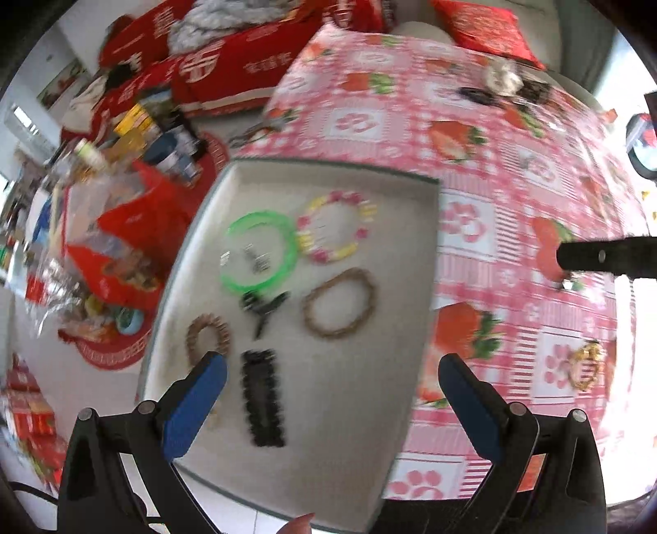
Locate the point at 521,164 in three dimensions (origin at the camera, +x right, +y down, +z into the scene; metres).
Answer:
(0.242, -0.148, 0.230)

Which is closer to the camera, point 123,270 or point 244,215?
point 244,215

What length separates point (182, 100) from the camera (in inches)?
37.99

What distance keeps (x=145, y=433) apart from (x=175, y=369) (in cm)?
17.8

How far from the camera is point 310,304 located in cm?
20.1

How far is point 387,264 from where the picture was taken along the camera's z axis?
205 mm

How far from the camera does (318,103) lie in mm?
296

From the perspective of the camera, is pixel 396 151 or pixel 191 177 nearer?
pixel 396 151

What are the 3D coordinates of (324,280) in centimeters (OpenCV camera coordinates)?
(-0.5, 0.0, 20.6)

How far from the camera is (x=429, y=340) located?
6.06 inches

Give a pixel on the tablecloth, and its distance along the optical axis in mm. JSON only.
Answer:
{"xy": [485, 173], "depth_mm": 230}

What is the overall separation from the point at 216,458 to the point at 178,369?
0.091 metres

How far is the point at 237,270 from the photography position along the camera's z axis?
0.217 metres

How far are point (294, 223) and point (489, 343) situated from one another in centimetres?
20.3

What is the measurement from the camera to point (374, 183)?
0.219 metres

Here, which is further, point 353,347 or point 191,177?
point 191,177

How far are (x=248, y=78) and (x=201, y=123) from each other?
0.446 metres

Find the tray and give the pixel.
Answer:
[427,263]

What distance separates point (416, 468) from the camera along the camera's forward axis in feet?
0.511
